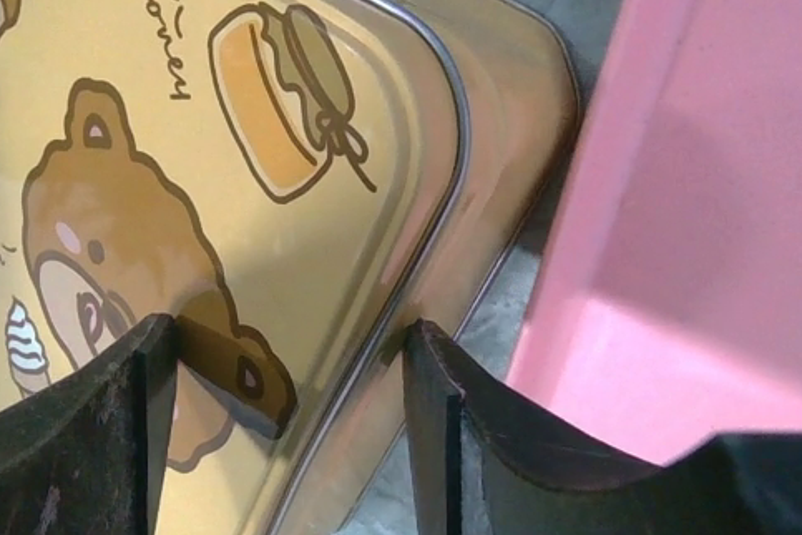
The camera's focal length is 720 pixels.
Distance of the pink tray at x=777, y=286 from the gripper fingertips?

About 9.4 cm.

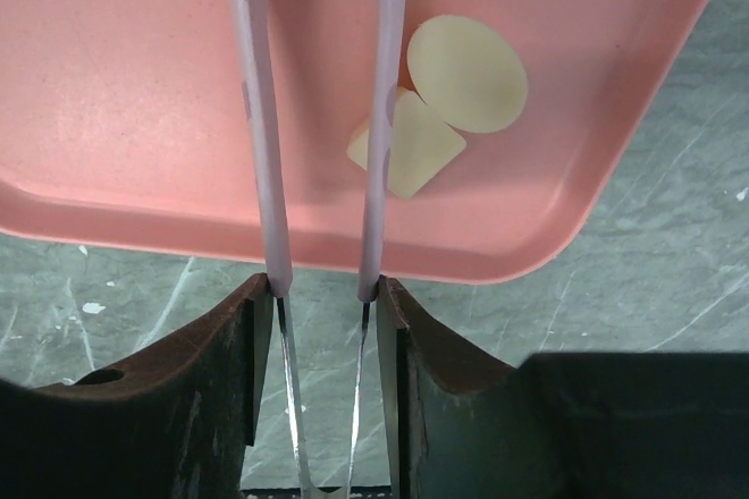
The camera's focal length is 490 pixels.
Distance of the pink tray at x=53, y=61 from the gripper fingertips?

About 10.3 cm.

